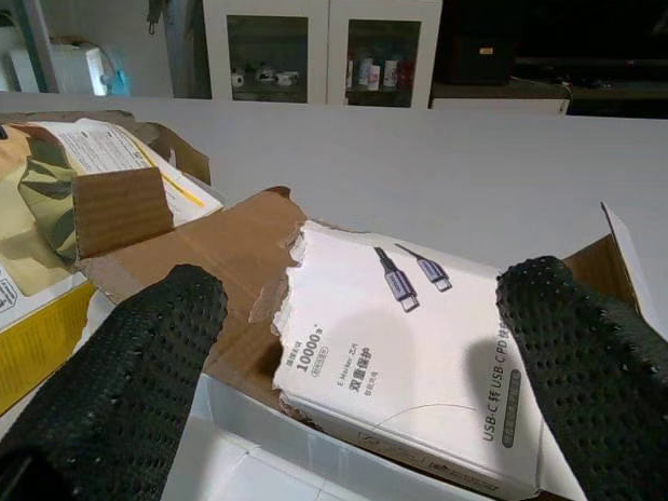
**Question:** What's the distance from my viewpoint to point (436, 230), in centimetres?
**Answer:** 28.5 centimetres

